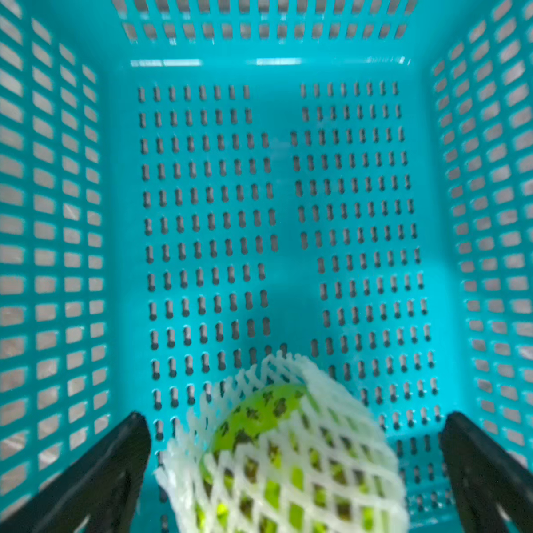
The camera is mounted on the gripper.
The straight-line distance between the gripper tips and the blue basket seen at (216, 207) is 12.3 centimeters.
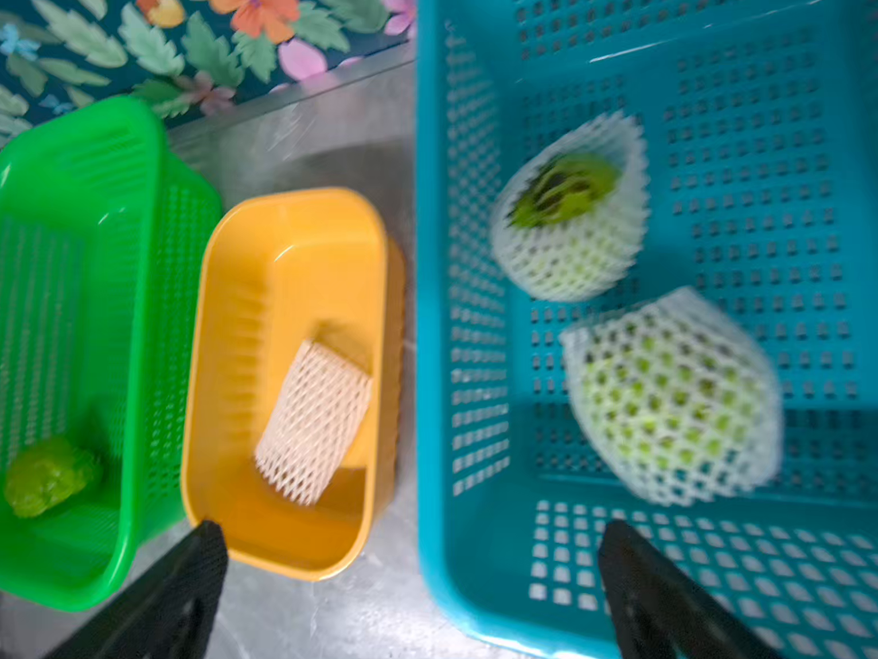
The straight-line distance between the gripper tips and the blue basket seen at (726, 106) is 30.7 centimeters.
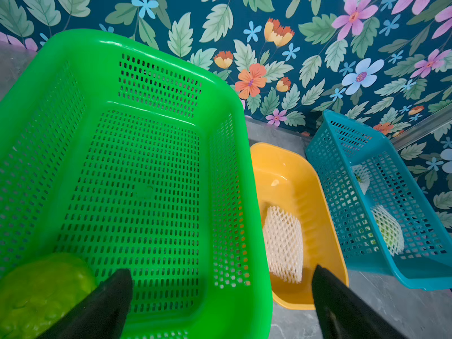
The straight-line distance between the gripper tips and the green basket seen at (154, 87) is 31.5 centimeters.
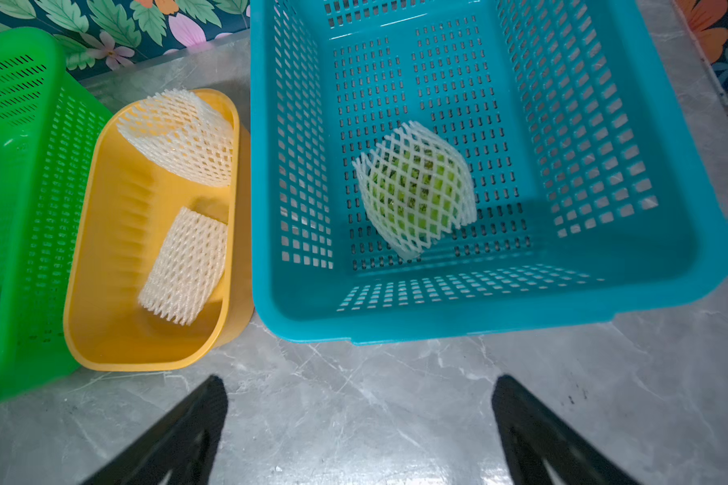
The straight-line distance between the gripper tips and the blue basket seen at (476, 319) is 8.8 centimeters.
